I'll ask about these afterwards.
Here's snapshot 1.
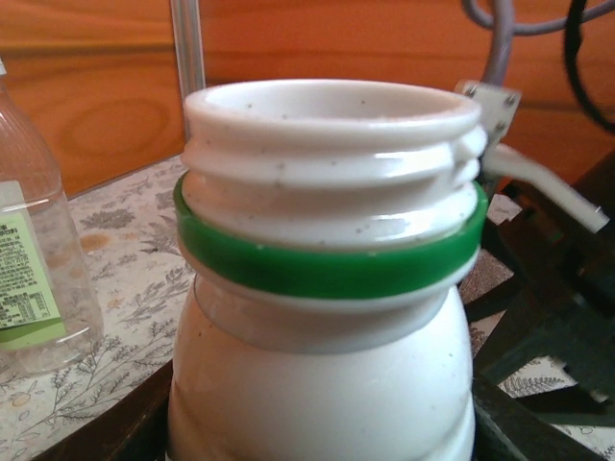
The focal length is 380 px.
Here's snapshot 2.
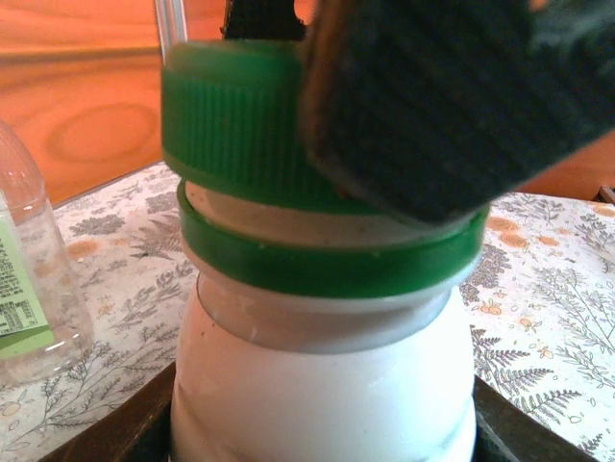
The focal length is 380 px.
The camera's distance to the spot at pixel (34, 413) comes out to 22.8 cm.
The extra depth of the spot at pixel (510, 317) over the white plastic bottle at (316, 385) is 25.4 cm.
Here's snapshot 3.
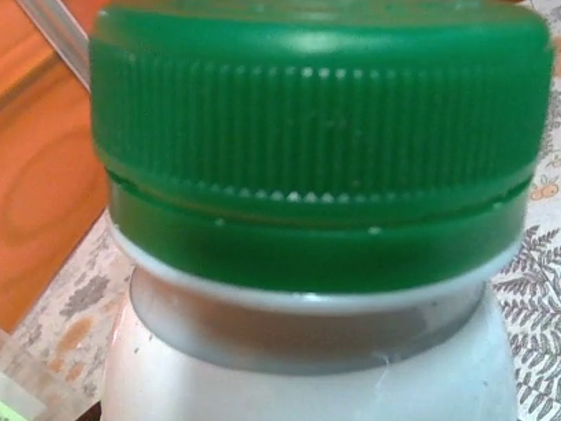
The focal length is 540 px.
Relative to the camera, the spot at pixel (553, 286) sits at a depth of 26.4 cm.
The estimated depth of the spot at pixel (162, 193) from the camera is 4.9 cm.
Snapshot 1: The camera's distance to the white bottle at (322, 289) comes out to 5.1 cm.
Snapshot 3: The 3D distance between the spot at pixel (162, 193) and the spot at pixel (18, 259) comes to 67.9 cm.
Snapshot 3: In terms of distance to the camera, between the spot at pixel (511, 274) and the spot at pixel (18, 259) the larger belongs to the spot at pixel (18, 259).
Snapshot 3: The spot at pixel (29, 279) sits 65.6 cm from the camera.
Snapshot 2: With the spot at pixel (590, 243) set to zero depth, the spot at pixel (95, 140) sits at 18.0 cm.
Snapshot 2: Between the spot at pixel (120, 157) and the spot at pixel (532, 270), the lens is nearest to the spot at pixel (532, 270).
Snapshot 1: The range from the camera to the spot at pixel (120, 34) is 57.5 cm.
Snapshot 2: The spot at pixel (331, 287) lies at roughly 4.9 cm from the camera.
